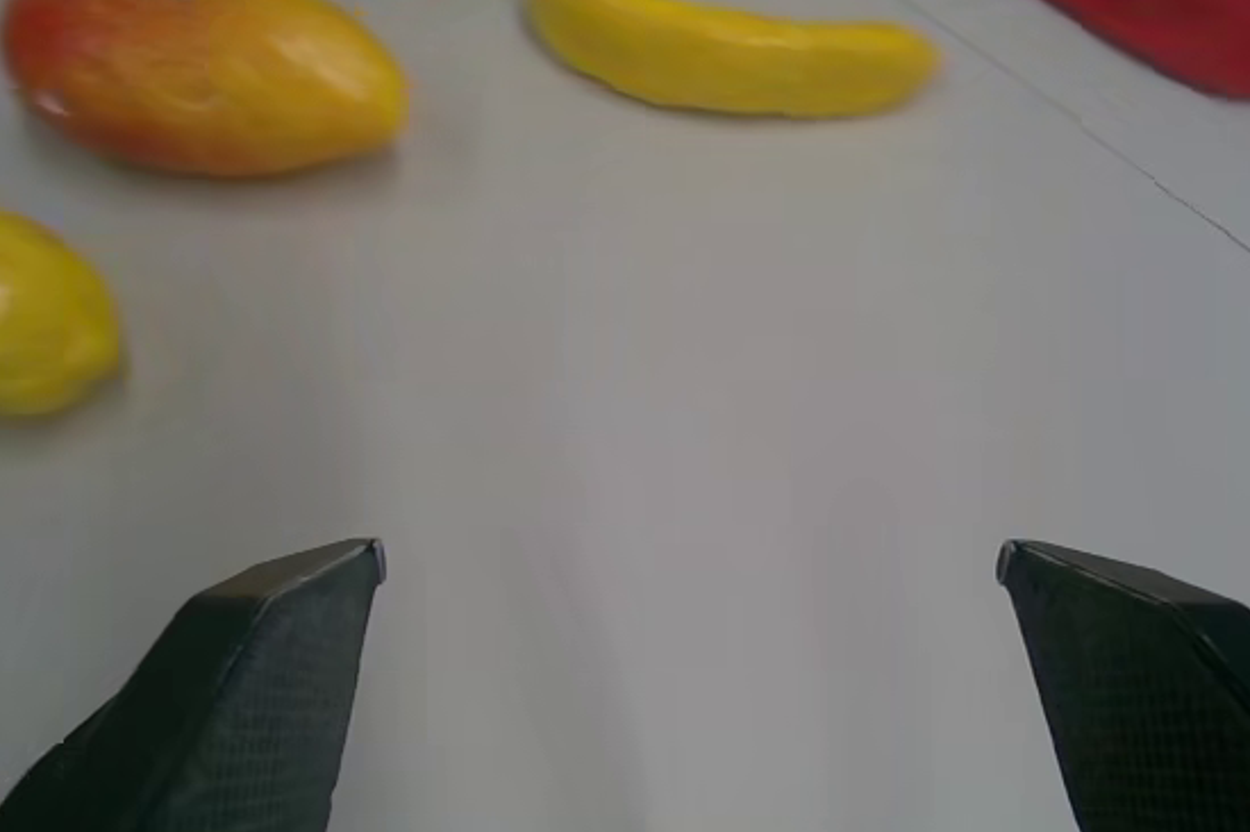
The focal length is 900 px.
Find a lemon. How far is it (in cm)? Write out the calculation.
Position in the image: (3, 312)
Edges: (20, 214), (20, 417)
Apparent size = 417 − 214 = 203 px
Actual size ≈ 4.5 cm
Distance from the camera = focal length × actual size ÷ apparent size = 900 × 4.5 ÷ 203 = 20.0 cm
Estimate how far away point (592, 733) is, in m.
0.200
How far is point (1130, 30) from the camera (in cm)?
40.0
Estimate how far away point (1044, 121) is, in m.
0.365
